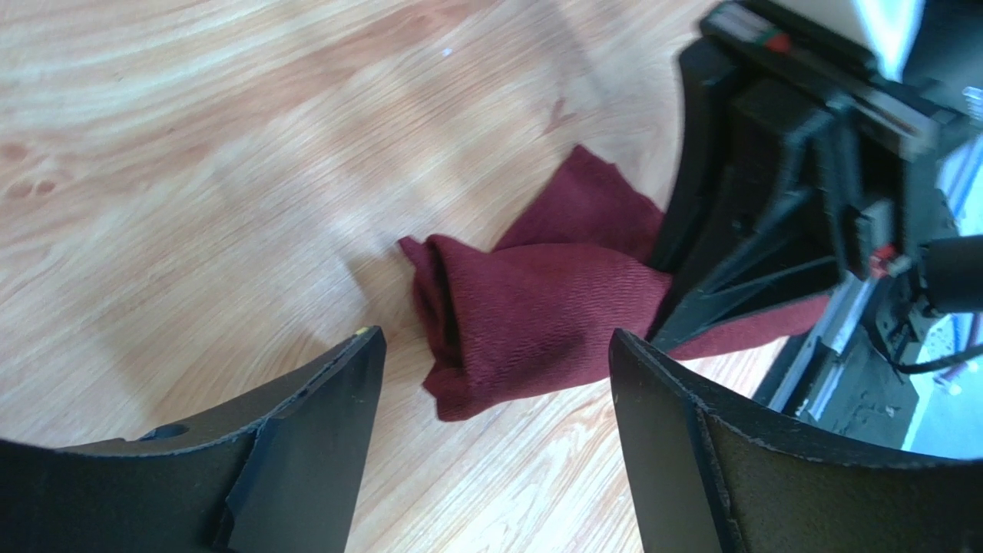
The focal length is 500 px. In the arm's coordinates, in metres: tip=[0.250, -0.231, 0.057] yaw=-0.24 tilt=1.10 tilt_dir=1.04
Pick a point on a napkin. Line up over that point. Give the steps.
Napkin: at (541, 311)
Going straight down, the gripper lands at: (467, 345)
Error right in the picture ≈ 0.025 m
Error up in the picture ≈ 0.011 m
Picture right, in the arm's axes = (cos(yaw), sin(yaw)) = (cos(-0.24), sin(-0.24)) = (0.971, -0.238)
Picture up, in the arm's axes = (-sin(yaw), cos(yaw)) = (0.238, 0.971)
Move = error right × picture right + error up × picture up = 0.025 × (0.971, -0.238) + 0.011 × (0.238, 0.971) = (0.027, 0.005) m
Target = tip + move = (0.250, -0.231) + (0.027, 0.005) = (0.277, -0.226) m
Length of the move = √(0.027² + 0.005²) = 0.027 m
Lined up already (within 0.02 m)? 0.027 ≥ 0.02, so no
